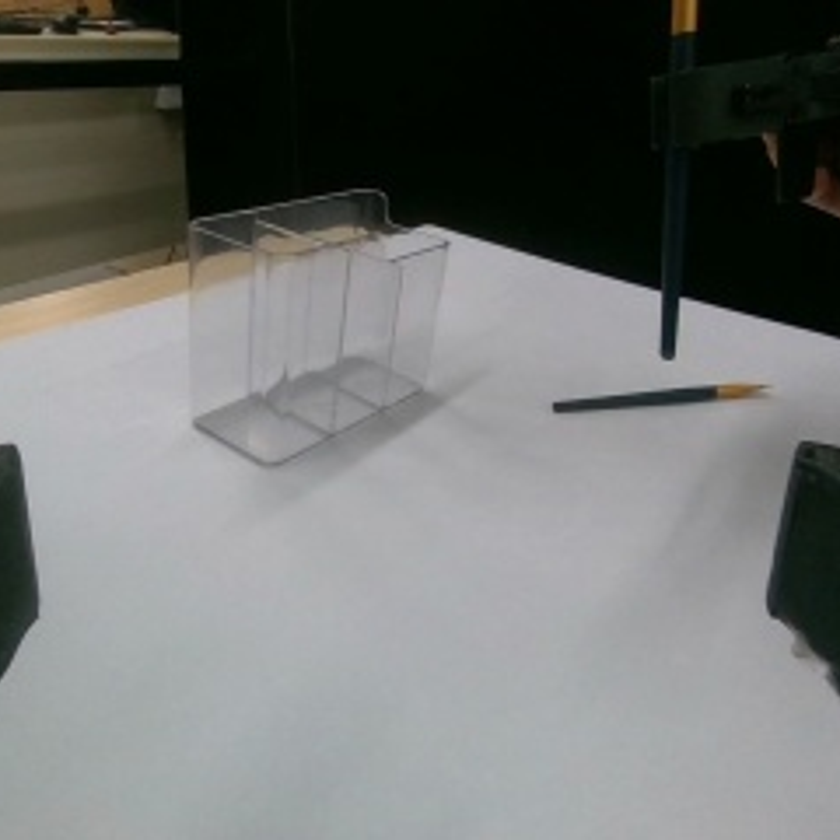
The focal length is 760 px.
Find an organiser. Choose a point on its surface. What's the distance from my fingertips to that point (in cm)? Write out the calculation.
Where the fingertips would meet: pixel (390, 471), depth ~ 11.4 cm
Organiser: pixel (320, 316), depth ~ 32.7 cm
Ahead = object depth - fingertip depth = 32.7 - 11.4 = 21.3 cm
Right of the fingertips ~ -1.2 cm
Down from the fingertips ~ -5.2 cm
Total distance = sqrt(ahead**2 + right**2 + down**2) = sqrt(21.3**2 + (-1.2)**2 + (-5.2)**2) = 22.0 cm
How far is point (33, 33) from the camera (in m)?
1.53
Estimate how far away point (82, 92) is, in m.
1.65
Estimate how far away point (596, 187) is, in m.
0.93
